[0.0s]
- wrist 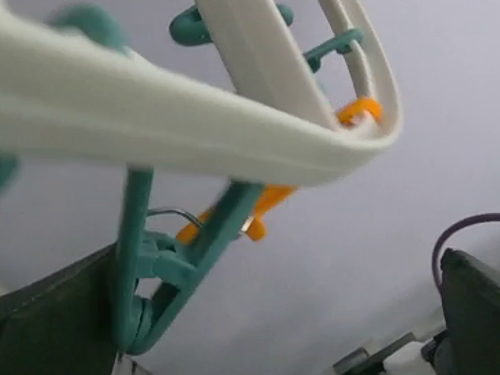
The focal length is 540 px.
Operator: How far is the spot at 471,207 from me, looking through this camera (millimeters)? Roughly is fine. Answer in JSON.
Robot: {"result_mm": 796}
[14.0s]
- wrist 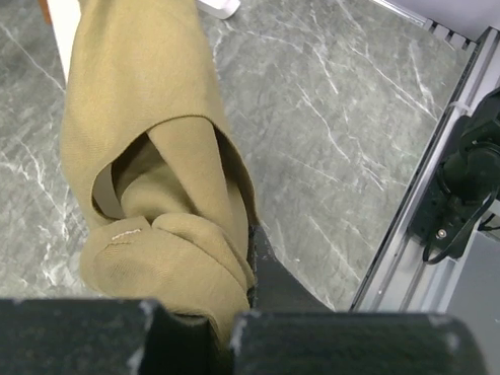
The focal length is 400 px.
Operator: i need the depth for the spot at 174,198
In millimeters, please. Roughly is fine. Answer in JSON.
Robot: {"result_mm": 123}
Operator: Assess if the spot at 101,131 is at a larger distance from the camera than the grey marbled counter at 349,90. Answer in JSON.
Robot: {"result": false}
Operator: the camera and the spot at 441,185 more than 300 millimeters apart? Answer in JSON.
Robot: {"result": true}
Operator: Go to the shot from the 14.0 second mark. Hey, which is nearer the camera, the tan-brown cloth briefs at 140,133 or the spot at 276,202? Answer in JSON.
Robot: {"result": "tan-brown cloth briefs at 140,133"}
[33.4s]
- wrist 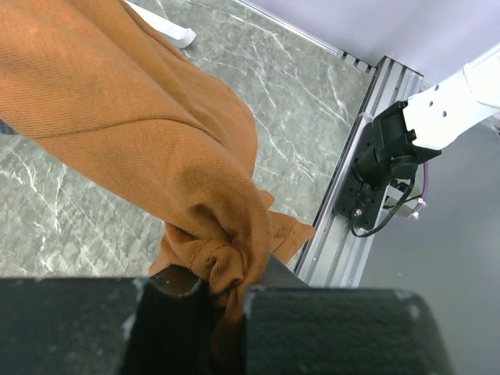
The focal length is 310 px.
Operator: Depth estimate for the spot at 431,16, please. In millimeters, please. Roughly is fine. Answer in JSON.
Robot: {"result_mm": 550}
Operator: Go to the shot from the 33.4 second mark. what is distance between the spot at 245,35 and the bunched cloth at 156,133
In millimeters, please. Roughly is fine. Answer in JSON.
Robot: {"result_mm": 586}
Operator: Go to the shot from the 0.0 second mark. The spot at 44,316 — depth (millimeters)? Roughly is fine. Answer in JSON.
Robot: {"result_mm": 105}
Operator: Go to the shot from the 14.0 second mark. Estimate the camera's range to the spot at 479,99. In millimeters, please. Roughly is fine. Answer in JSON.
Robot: {"result_mm": 559}
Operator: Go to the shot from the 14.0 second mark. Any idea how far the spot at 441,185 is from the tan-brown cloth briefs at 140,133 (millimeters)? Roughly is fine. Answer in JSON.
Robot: {"result_mm": 447}
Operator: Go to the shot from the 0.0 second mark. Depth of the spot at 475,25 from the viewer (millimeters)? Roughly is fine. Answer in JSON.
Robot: {"result_mm": 667}
